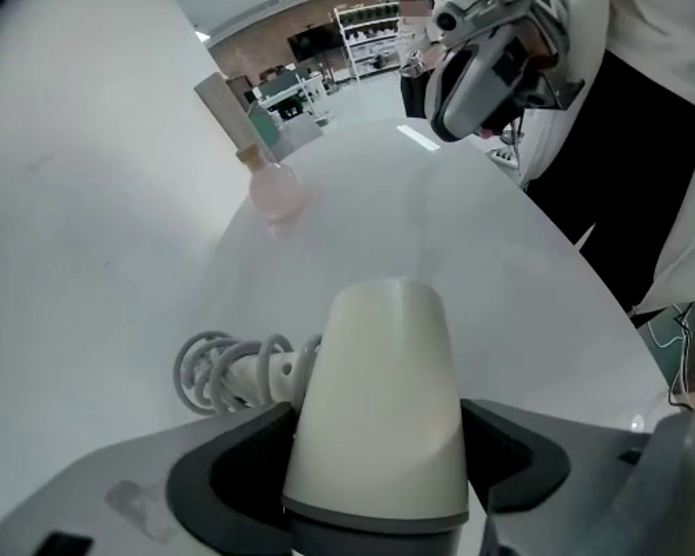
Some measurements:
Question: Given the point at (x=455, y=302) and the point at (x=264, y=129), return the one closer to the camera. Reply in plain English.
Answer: The point at (x=455, y=302) is closer to the camera.

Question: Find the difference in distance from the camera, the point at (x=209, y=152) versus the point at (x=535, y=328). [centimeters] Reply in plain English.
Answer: The point at (x=209, y=152) sits 55.0 centimetres further back.

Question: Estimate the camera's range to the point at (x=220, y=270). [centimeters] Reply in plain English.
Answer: The camera is 29.8 centimetres from the point at (x=220, y=270).

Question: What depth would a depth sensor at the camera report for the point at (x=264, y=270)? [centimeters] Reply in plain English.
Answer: It's roughly 25.9 centimetres from the lens.

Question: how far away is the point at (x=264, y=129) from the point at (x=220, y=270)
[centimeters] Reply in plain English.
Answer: Close to 143.7 centimetres.

